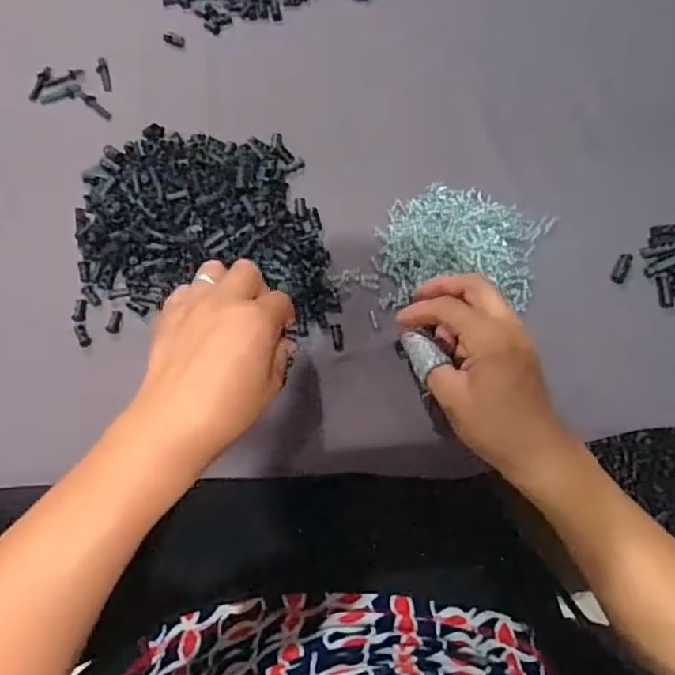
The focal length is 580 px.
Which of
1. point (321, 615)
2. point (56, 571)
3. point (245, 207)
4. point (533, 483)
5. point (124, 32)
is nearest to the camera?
point (56, 571)

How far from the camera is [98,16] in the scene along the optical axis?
0.552 m

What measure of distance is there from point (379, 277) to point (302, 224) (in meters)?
0.074

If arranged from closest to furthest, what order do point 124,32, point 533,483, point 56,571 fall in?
point 56,571, point 533,483, point 124,32

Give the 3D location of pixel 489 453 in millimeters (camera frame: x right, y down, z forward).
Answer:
(94, 71, 359)

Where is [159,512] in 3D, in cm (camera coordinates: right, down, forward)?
(-9.5, 9.3, 31.0)

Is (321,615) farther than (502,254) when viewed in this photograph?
No

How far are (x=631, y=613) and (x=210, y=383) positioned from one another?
0.272m

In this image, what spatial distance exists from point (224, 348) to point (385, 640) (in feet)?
0.722

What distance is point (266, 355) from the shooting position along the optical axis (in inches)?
13.53

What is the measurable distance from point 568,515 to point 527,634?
141mm

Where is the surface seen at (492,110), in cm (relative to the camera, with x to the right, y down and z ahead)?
(14.1, -20.6, 52.8)

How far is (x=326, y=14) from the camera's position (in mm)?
567

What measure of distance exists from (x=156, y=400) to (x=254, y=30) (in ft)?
1.322

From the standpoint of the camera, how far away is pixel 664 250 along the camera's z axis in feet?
1.483

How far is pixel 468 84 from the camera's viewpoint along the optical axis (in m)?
0.539

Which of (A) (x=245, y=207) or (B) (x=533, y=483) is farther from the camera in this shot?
(A) (x=245, y=207)

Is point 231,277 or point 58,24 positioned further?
point 58,24

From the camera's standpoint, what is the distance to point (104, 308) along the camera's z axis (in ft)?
1.407

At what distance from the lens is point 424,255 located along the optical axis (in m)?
0.444

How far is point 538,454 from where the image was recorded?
1.126 feet

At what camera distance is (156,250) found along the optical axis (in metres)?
0.432

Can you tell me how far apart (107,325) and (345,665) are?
27.9 centimetres
